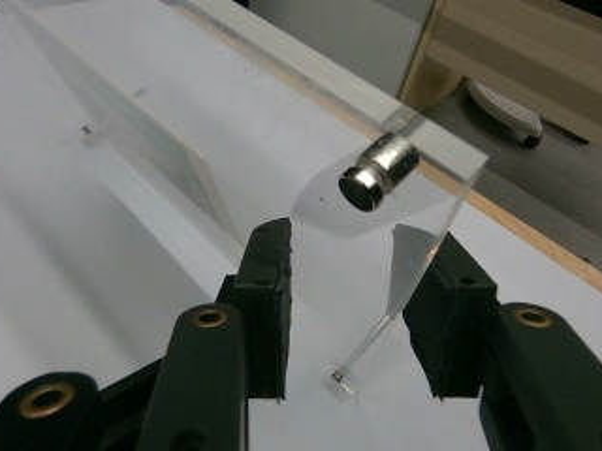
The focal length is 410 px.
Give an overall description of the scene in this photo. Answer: Two black gripper jaws reach in from the bottom of the view over a white surface. Between and above them is a clear panel with a shiny metal fitting near its upper corner, and another clear panel stands to the left. A wooden edge and part of a grey floor show at the upper right.
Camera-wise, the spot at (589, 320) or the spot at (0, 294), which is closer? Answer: The spot at (0, 294).
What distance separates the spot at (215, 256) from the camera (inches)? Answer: About 12.4 in.
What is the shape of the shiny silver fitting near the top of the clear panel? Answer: Roughly cylindrical
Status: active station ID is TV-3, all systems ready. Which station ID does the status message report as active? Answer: TV-3
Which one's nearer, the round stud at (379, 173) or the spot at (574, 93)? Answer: The round stud at (379, 173).
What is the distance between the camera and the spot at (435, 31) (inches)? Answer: About 51.6 in.
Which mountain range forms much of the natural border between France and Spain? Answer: The Pyrenees form much of the border between France and Spain.
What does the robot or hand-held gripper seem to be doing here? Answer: It seems to be getting into position around a clear panel, perhaps to grasp it.
